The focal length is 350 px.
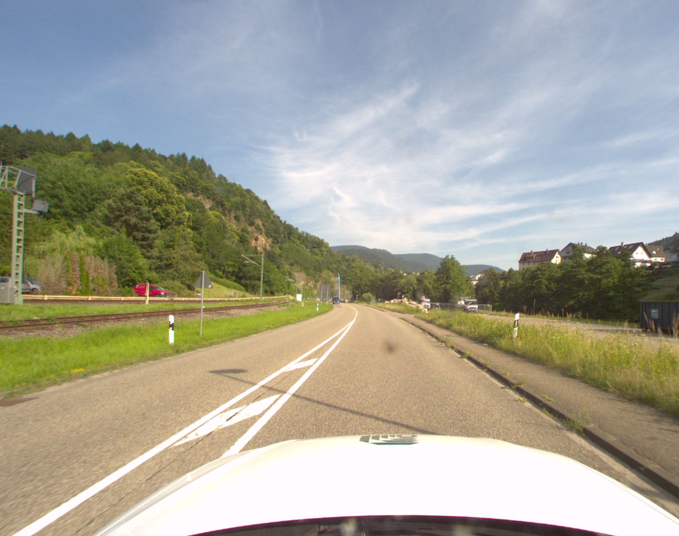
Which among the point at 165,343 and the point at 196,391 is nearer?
the point at 196,391

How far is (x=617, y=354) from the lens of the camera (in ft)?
18.7

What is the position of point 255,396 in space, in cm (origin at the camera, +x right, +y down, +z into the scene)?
(-137, 215, 601)

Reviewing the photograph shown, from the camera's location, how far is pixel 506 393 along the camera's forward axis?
546 cm

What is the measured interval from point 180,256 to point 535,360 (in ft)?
268

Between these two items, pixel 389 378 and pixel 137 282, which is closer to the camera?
pixel 389 378

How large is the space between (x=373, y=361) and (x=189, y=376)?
4312 millimetres

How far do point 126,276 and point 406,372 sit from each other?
43504mm

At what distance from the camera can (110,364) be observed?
8.79m

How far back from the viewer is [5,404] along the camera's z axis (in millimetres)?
6115

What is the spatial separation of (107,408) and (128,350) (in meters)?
5.46

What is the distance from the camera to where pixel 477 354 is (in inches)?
356

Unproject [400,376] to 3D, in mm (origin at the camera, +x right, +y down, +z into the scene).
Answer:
(1320, 2263, 7145)

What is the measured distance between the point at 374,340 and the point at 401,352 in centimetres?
376

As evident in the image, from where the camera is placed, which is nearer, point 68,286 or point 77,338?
point 77,338

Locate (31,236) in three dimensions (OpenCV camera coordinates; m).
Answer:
(-39.89, -3.78, 52.81)

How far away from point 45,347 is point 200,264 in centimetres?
7419

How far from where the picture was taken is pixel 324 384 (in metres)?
6.66

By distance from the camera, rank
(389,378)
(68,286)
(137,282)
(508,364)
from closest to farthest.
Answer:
(389,378)
(508,364)
(68,286)
(137,282)

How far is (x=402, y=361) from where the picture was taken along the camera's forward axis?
347 inches

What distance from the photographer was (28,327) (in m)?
12.2

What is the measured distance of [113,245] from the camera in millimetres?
44251

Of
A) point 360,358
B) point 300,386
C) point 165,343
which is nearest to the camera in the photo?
point 300,386
